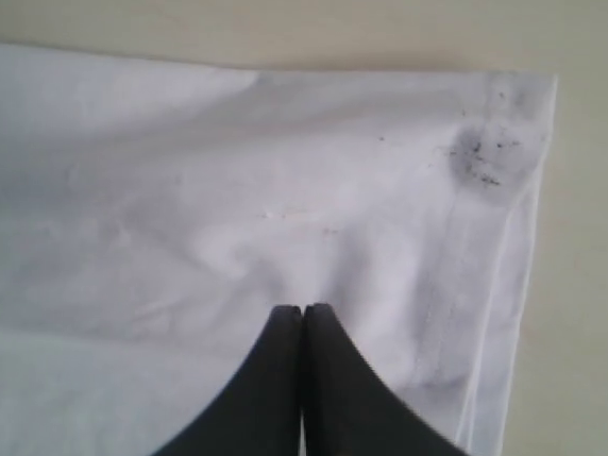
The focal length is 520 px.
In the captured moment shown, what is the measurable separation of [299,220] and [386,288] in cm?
4.4

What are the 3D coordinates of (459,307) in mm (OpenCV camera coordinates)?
(60, 30, 204)

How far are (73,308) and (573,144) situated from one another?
21.7 centimetres

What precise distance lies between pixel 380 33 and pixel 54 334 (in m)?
0.191

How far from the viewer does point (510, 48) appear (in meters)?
0.209

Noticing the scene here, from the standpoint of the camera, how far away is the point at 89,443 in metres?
0.226

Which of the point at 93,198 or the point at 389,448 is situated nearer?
the point at 389,448

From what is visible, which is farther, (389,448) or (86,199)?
(86,199)

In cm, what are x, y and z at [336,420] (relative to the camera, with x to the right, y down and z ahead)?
(0.4, 2.6, 7.4)

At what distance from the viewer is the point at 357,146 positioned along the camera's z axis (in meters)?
0.206

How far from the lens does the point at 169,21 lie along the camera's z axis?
23.5 centimetres

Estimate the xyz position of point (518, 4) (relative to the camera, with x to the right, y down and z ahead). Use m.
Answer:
(0.086, -0.090, 0.209)

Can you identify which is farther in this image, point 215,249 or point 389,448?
point 215,249

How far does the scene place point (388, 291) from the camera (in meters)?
0.208

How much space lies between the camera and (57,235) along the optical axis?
0.774 feet

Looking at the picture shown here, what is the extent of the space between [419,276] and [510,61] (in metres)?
0.094

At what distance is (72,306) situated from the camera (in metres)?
0.232

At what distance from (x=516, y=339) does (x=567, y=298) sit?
1.01 inches

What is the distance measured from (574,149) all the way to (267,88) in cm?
12.5

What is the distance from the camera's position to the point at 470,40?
21.2 centimetres

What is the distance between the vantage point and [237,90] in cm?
22.4
